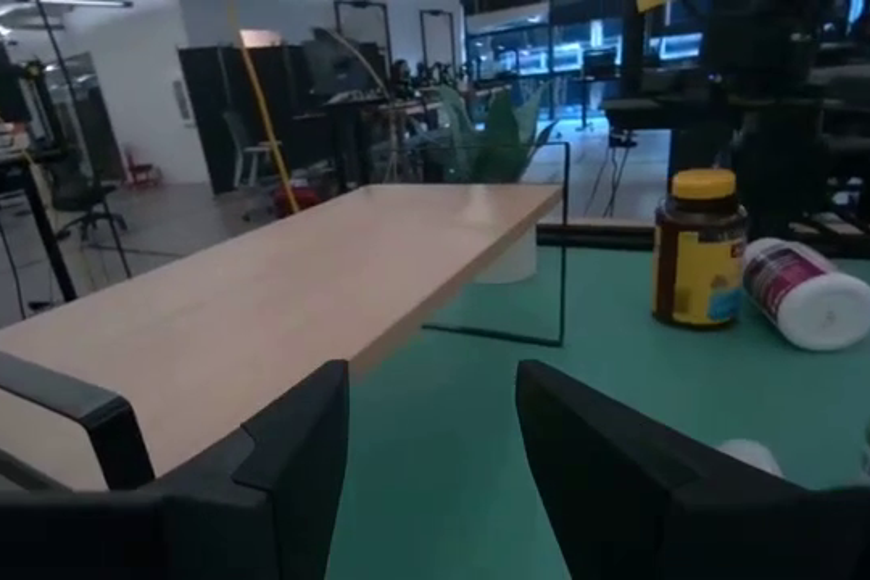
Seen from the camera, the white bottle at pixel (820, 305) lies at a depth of 39.4cm.
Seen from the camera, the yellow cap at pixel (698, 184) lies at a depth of 44.4cm.
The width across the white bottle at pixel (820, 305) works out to 6.8cm.
